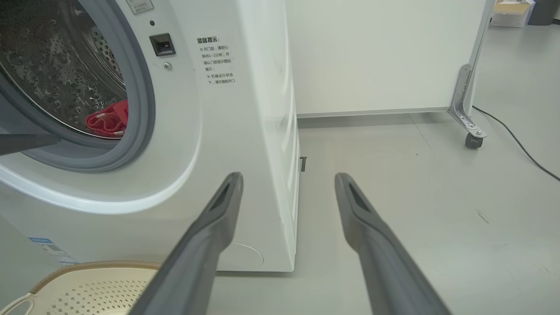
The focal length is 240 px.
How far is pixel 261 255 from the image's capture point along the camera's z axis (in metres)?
0.431

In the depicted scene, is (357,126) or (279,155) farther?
(357,126)

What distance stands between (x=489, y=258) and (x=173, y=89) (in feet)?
2.135

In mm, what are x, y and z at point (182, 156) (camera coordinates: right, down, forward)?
(-138, -2, 327)

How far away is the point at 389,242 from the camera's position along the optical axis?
0.073 meters

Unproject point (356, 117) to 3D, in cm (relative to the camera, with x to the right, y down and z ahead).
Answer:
(33.7, -17.7, 105.3)

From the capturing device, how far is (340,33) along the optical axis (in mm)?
754

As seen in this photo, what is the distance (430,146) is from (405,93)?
0.673ft

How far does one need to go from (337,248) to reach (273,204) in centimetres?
26.3

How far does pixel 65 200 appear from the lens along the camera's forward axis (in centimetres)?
38.9

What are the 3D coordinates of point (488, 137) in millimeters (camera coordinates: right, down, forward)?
(718, -70, 795)

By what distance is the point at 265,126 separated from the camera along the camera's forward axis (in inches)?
11.18

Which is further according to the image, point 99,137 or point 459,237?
point 459,237

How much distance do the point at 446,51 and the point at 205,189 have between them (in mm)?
848

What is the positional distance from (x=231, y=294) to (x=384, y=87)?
0.796 metres

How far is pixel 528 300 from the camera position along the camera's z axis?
1.228 feet

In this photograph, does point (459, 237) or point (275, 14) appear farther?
point (459, 237)

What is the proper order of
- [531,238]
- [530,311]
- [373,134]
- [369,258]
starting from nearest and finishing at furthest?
1. [369,258]
2. [530,311]
3. [531,238]
4. [373,134]

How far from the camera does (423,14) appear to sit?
0.703 meters

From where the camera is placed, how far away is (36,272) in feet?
1.801

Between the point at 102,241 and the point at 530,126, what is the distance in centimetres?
133.9

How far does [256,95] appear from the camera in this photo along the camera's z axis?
0.844ft

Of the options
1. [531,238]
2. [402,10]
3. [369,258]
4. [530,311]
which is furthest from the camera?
[402,10]
